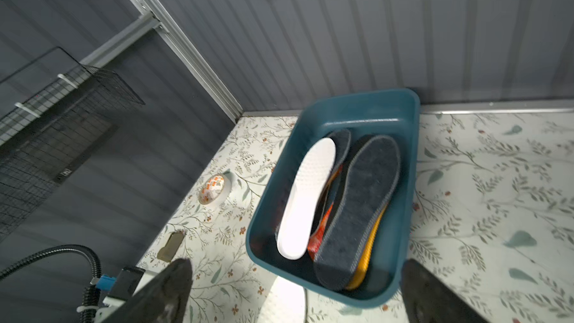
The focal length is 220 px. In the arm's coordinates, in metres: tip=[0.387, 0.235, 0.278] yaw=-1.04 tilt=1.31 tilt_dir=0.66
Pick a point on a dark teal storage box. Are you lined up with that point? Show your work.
Dark teal storage box: at (358, 109)
Where the gripper would land, going straight down: below the image
Offset right in the image ≈ 0.047 m
Offset up in the image ≈ 0.369 m
Image right, in the arm's axes = (cos(yaw), sin(yaw)) = (cos(-1.04), sin(-1.04)) = (0.506, -0.862)
Image up, in the arm's axes = (-sin(yaw), cos(yaw)) = (0.862, 0.506)
Move = offset right × image right + offset up × image up = 0.047 × (0.506, -0.862) + 0.369 × (0.862, 0.506) = (0.342, 0.146) m
Target = tip + move = (0.387, 0.235) + (0.342, 0.146) = (0.729, 0.381) m
Length of the move = √(0.342² + 0.146²) = 0.372 m
Lined up (within 0.02 m)? 0.372 ≥ 0.02, so no
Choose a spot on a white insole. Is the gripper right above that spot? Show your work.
White insole: at (308, 199)
Where the gripper would land, going straight down: below the image
Offset right in the image ≈ -0.079 m
Offset up in the image ≈ 0.185 m
Image right, in the arm's axes = (cos(yaw), sin(yaw)) = (cos(-1.04), sin(-1.04)) = (0.506, -0.862)
Image up, in the arm's axes = (-sin(yaw), cos(yaw)) = (0.862, 0.506)
Move = offset right × image right + offset up × image up = -0.079 × (0.506, -0.862) + 0.185 × (0.862, 0.506) = (0.119, 0.162) m
Target = tip + move = (0.387, 0.235) + (0.119, 0.162) = (0.506, 0.397) m
Length of the move = √(0.119² + 0.162²) = 0.201 m
Lined up (within 0.02 m)? 0.201 ≥ 0.02, so no
